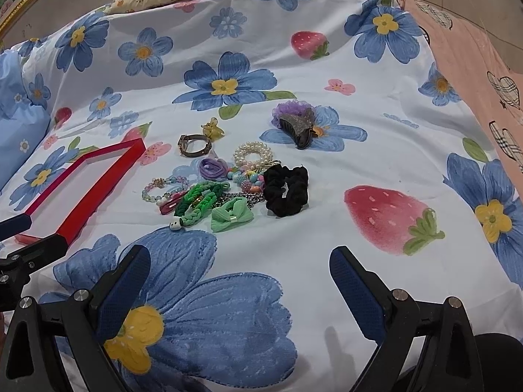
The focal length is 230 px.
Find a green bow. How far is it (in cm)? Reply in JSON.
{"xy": [231, 219], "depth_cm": 23.0}
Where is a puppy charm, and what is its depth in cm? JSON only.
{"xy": [176, 224], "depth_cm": 23.6}
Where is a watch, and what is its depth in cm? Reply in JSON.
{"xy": [193, 145], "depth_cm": 40.7}
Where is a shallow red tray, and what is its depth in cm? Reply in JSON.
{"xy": [97, 187], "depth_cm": 31.1}
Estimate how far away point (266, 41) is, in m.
0.579
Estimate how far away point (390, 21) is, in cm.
41.9
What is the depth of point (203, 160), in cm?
33.5
